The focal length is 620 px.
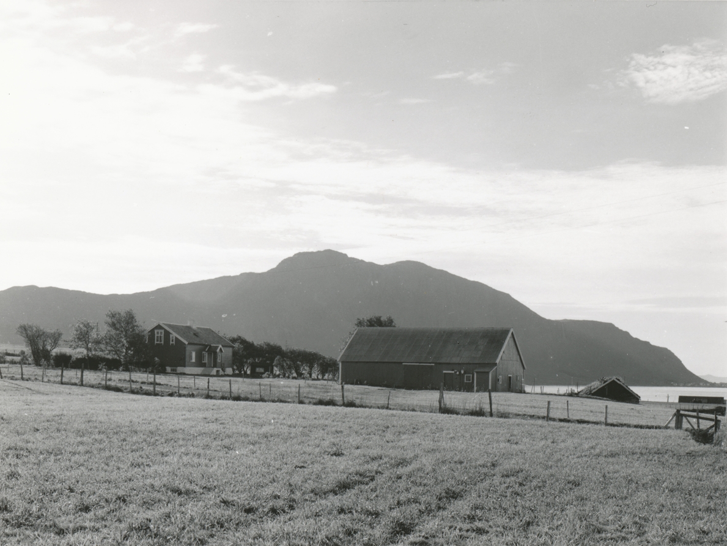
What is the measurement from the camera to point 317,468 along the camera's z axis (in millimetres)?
13020

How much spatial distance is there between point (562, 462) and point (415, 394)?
29.2 metres

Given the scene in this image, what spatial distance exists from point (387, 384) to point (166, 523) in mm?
50636

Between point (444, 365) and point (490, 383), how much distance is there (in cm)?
483

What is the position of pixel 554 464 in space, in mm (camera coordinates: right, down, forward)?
(4556, 4570, 14762)

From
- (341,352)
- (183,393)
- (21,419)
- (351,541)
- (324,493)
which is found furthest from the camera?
(341,352)

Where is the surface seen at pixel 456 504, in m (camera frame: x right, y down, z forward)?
(1.69, 4.21, 11.29)

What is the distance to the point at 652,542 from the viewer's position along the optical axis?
9.87 meters

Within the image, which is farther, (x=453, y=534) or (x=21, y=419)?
(x=21, y=419)

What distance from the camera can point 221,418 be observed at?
66.5 feet

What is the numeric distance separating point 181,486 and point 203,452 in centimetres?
303

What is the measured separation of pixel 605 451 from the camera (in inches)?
671

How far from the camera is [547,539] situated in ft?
32.1

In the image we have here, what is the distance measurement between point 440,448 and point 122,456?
7.74 metres

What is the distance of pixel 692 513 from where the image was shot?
1140 cm

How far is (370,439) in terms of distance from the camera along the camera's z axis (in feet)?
56.2

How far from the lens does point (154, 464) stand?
506 inches

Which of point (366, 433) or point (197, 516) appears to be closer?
point (197, 516)

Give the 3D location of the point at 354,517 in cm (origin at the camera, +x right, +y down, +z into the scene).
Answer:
(-14, 404, 1023)

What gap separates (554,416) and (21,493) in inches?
969

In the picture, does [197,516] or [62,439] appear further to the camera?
[62,439]

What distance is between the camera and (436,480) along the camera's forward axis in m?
12.7

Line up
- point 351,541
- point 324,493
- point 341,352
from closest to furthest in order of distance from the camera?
point 351,541 < point 324,493 < point 341,352
